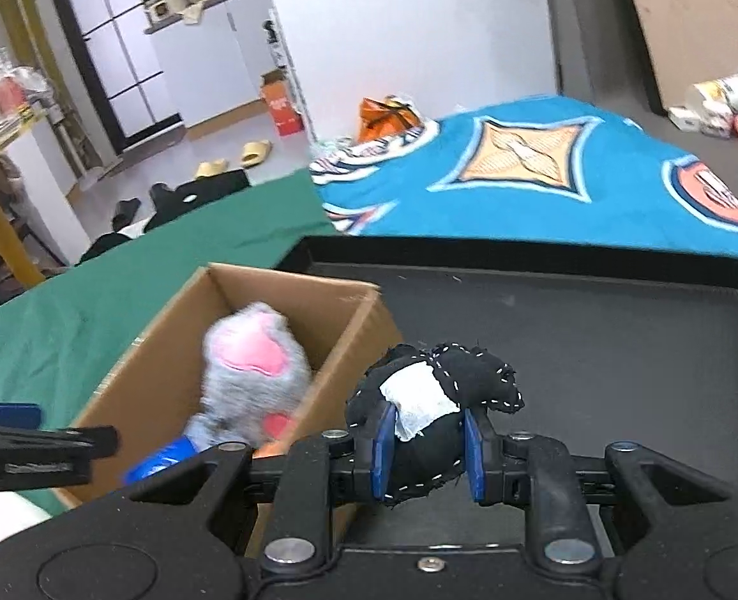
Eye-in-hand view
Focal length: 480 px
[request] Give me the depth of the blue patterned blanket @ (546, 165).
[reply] I'd say 498 mm.
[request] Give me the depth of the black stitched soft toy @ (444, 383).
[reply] I'd say 136 mm.
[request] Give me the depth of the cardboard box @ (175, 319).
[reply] I'd say 319 mm.
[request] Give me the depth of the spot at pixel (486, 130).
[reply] I'd say 602 mm.
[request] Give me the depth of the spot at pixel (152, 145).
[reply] I'd say 2914 mm.
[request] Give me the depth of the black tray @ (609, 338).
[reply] I'd say 302 mm.
